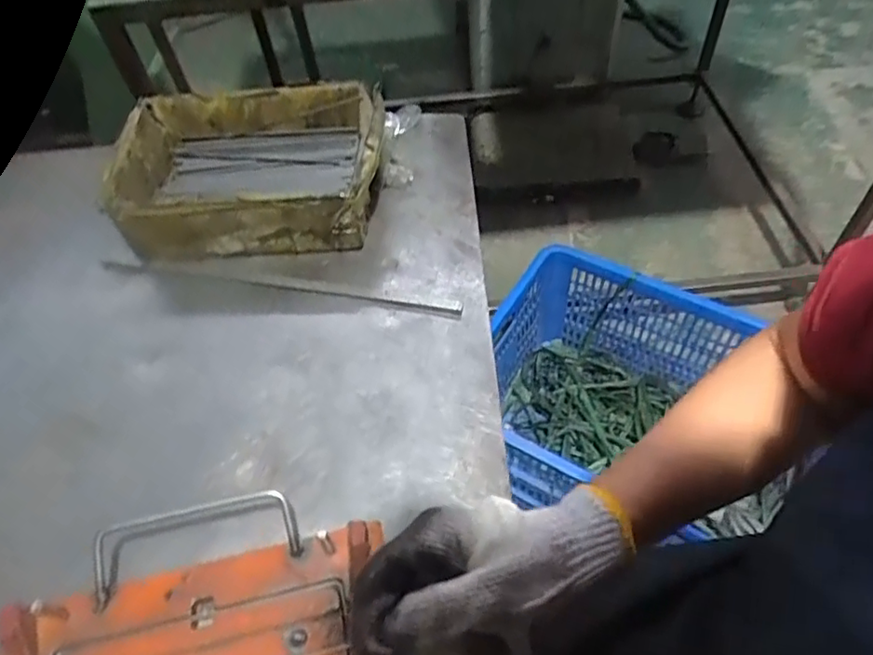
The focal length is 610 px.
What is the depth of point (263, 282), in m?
0.57
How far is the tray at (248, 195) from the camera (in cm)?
61.2
